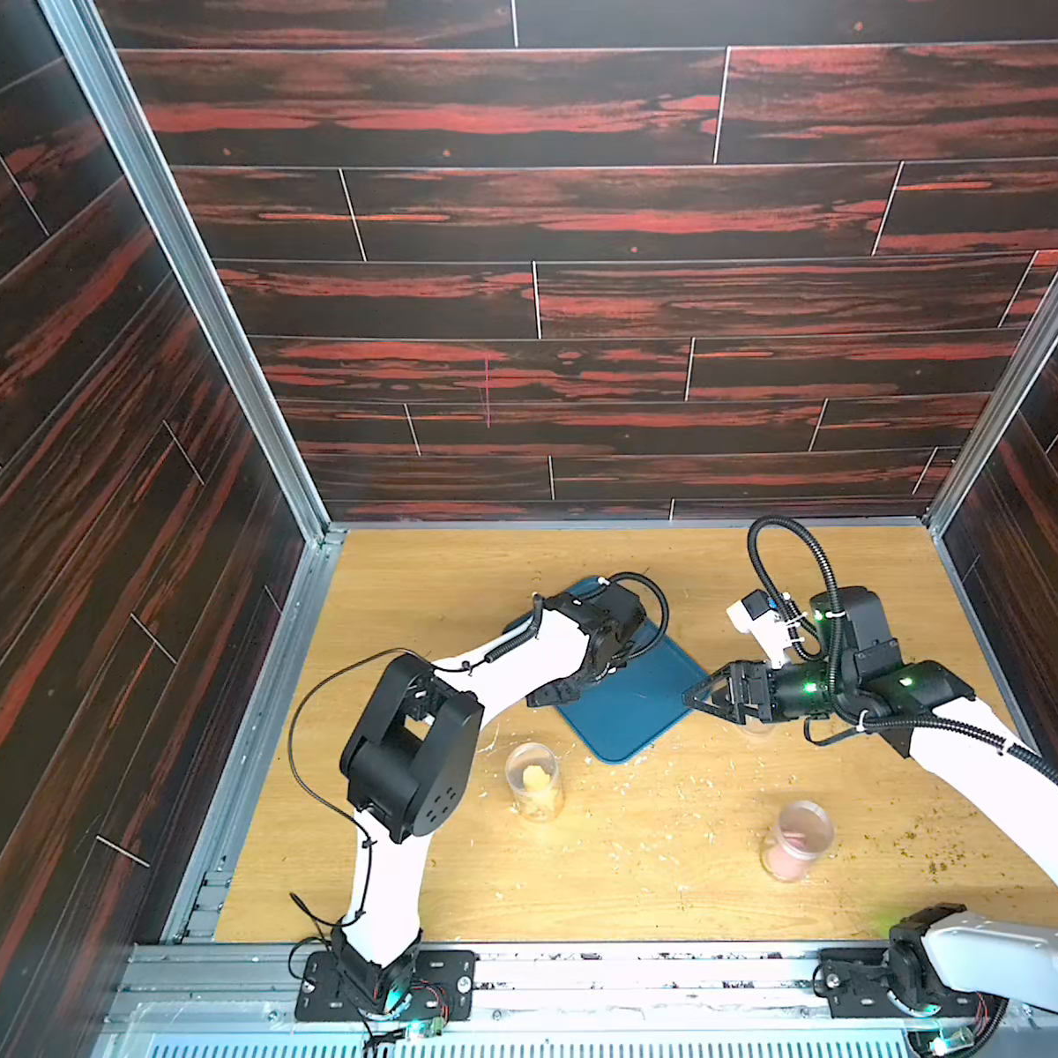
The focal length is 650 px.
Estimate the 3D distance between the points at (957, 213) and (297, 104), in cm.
80.9
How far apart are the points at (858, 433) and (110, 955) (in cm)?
125.5
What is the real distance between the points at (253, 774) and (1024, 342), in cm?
130.2
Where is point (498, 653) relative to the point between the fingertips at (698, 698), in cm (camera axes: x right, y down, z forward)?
-21.2, -7.1, -17.4
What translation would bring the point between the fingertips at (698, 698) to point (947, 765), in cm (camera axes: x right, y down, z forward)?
16.9, 1.5, -23.3
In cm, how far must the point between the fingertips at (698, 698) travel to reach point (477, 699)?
32.2
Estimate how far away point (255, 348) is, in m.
0.977
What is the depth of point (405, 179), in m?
0.788
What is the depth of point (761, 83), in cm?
71.2
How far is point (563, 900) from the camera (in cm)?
81.8
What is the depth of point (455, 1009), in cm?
73.3
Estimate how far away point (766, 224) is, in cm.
82.1
